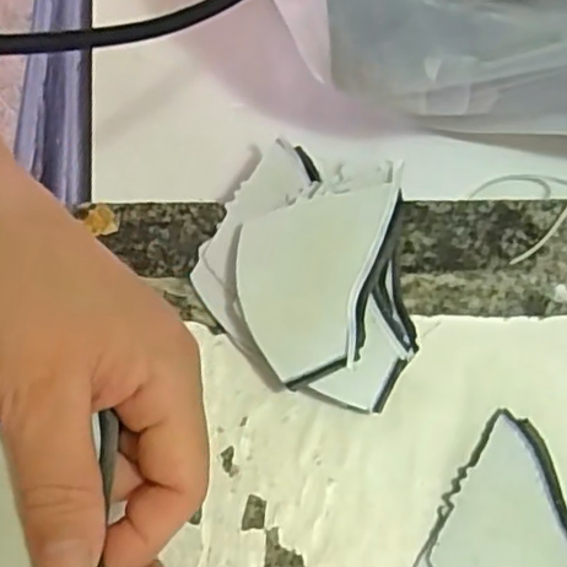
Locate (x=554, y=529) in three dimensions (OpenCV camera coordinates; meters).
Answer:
(0.109, 0.099, 0.290)

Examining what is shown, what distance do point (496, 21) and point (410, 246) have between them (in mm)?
98

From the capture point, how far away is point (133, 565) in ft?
0.724

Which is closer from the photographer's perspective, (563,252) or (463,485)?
(463,485)

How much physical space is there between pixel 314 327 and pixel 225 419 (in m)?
0.054

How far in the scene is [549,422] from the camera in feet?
1.014

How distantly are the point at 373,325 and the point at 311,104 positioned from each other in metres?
0.138

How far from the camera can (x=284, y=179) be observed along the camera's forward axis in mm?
332

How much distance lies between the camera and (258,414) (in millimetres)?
307

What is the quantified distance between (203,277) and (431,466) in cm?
12.7

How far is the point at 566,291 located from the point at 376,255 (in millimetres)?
90

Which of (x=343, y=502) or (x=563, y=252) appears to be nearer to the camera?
(x=343, y=502)

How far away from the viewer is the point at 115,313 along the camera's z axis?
222 millimetres

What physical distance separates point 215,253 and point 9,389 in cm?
13.2

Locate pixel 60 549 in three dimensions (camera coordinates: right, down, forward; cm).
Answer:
(-6.5, 7.7, 20.9)

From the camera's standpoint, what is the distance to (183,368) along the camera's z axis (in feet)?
0.733

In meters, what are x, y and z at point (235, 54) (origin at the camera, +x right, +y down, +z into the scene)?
(-0.026, -0.120, 0.388)

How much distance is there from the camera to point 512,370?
31.5cm

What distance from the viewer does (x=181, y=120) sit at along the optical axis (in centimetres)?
37.6

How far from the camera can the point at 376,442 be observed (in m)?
0.306
